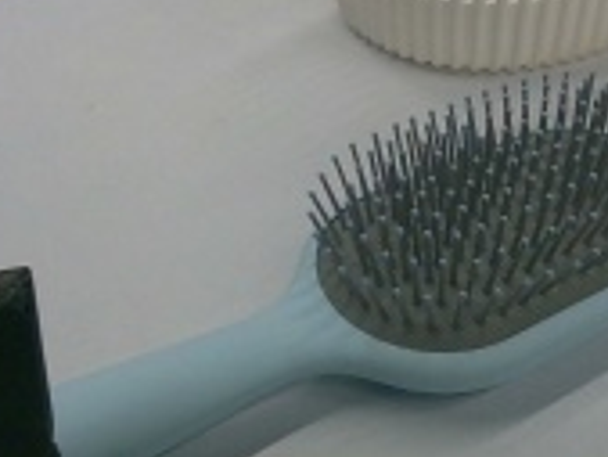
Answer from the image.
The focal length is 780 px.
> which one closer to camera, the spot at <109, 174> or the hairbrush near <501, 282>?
the hairbrush near <501, 282>
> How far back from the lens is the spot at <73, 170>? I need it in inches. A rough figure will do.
11 in
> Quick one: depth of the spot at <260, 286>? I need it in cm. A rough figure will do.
23 cm
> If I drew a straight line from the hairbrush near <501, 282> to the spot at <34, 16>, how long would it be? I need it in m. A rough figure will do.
0.27 m
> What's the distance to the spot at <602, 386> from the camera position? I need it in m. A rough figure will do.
0.19 m
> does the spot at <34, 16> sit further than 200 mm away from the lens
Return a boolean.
true
